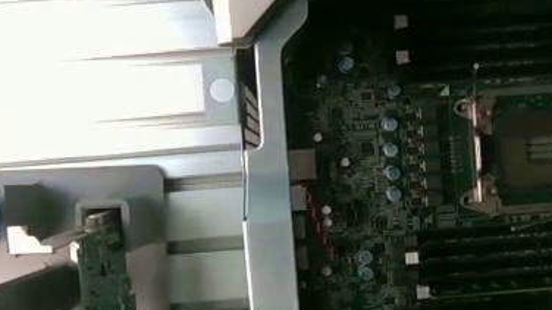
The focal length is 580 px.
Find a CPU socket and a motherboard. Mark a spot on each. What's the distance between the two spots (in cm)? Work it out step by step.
CPU socket: at (539, 137), depth ~ 34.7 cm
Motherboard: at (530, 178), depth ~ 34.8 cm
Offset across the image ~ 2.5 cm
Depth offset = 34.8 - 34.7 = 0.1 cm
Distance = sqrt(offset across the image**2 + depth offset**2) = sqrt(2.5**2 + 0.1**2) = 2.5 cm
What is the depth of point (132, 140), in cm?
36.5
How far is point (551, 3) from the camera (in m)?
0.344
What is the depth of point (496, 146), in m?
0.346
